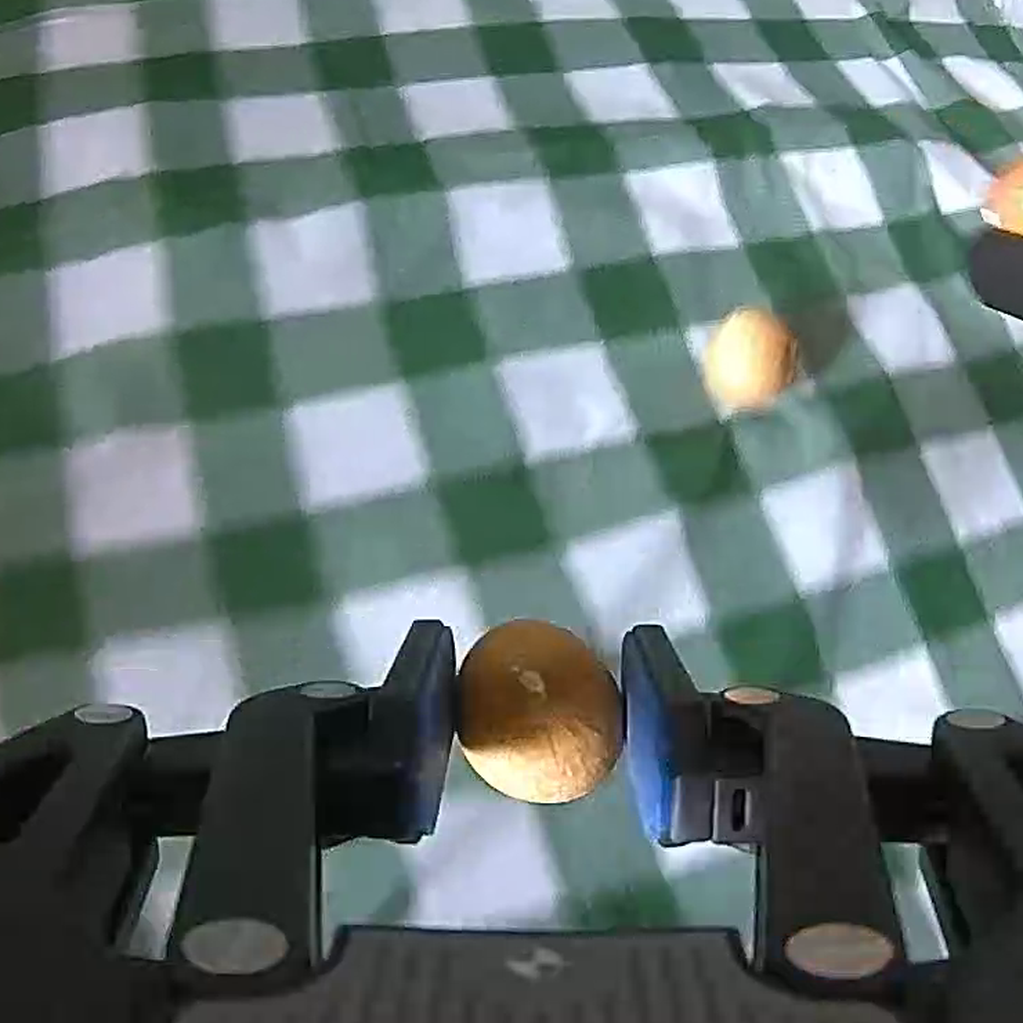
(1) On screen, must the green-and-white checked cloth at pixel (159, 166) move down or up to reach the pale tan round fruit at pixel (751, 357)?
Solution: down
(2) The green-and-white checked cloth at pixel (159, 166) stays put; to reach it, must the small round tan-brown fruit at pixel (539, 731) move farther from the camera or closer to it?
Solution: farther
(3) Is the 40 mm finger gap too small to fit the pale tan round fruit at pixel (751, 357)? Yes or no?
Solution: no
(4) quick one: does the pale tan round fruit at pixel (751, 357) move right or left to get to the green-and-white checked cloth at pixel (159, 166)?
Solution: left
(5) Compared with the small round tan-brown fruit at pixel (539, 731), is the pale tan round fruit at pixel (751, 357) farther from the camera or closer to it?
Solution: farther
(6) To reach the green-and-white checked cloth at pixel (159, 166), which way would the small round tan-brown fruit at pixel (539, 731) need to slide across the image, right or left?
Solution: left
